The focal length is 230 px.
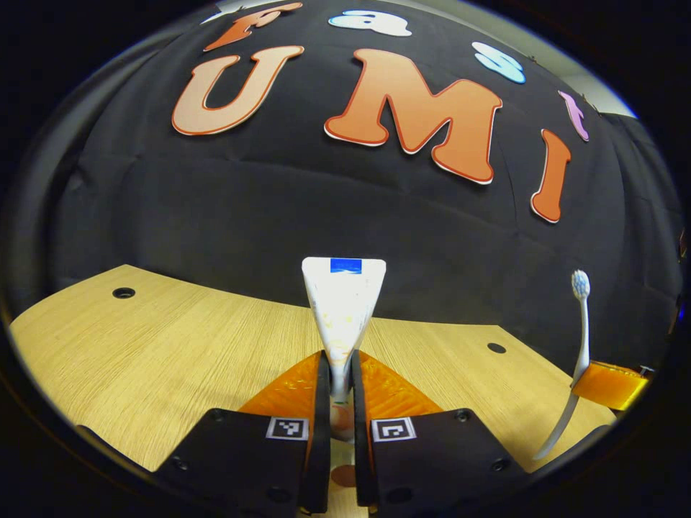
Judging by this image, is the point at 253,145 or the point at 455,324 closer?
the point at 253,145

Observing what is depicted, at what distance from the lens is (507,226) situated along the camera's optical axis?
47.1 cm

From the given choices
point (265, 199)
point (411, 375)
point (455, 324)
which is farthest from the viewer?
point (455, 324)

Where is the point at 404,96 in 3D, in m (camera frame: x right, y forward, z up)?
(0.126, 0.363, 0.398)

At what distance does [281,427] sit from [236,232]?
44.7 centimetres

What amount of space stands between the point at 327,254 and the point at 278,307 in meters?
0.171

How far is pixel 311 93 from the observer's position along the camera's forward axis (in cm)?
35.3

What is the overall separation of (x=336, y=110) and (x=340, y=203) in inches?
8.90

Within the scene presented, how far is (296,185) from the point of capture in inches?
16.42

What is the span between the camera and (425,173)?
426 mm

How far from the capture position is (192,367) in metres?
0.240

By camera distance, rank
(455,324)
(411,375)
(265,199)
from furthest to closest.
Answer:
(455,324) > (265,199) > (411,375)

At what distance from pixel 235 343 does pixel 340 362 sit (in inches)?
11.40

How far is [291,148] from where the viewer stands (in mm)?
391

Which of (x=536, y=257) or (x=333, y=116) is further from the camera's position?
(x=536, y=257)

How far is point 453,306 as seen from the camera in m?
0.532

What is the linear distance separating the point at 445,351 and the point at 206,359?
1.447 feet

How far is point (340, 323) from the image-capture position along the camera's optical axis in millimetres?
129

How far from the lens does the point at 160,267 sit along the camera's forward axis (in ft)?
1.446

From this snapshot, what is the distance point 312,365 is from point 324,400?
0.039 meters

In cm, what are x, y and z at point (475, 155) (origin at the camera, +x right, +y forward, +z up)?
(29.5, 41.4, 26.8)

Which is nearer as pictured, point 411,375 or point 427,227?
point 411,375

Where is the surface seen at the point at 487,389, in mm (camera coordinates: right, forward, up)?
(253, 285, -259)
